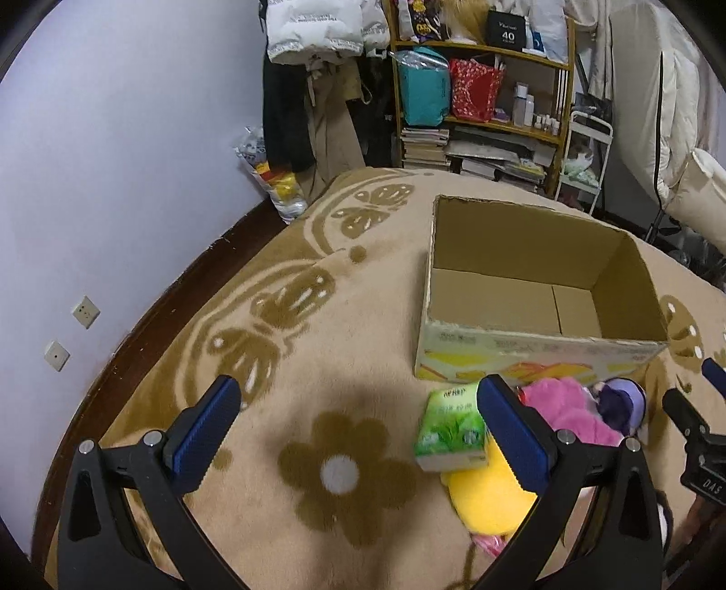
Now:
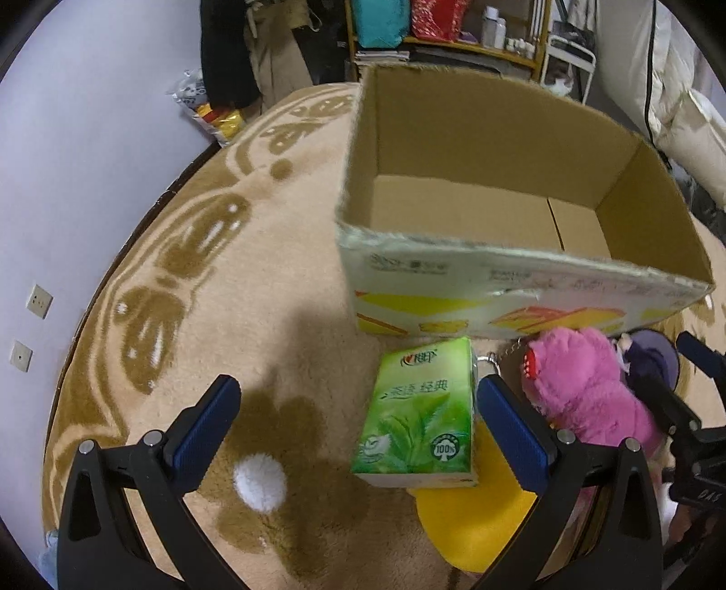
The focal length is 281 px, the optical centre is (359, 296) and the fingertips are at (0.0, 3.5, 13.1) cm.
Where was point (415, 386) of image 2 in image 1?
[452, 407]
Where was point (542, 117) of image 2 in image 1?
[550, 229]
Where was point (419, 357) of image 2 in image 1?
[455, 392]
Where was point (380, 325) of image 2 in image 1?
[432, 373]
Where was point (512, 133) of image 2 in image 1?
[527, 241]
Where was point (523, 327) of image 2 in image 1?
[521, 377]
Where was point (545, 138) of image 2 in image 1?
[551, 243]
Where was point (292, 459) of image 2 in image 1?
[364, 459]
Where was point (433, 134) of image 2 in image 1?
[472, 242]
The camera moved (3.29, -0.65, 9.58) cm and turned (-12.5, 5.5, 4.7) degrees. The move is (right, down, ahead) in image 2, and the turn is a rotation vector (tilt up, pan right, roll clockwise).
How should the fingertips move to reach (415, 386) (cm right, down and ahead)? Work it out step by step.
Same point in image 1: (452, 407)
Lens distortion: too large to triangulate
Depth by eye ≈ 12.8 cm
Right of the camera ≈ 2.7 cm
Down from the camera ≈ 4.3 cm
From the fingertips = (right, down, depth) - fingertips = (2.7, 4.3, 12.8) - (0.0, 3.5, 13.1) = (2.7, 0.8, -0.3) cm
Between the fingers? maybe
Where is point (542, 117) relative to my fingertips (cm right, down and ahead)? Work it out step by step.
Same point in image 1: (550, 229)
Lens distortion: too large to triangulate
Depth by eye ≈ 14.2 cm
Right of the camera ≈ 13.6 cm
Down from the camera ≈ -13.2 cm
From the fingertips = (right, down, depth) - fingertips = (13.6, -13.2, 14.2) - (0.0, 3.5, 13.1) = (13.6, -16.7, 1.1) cm
Between the fingers? no
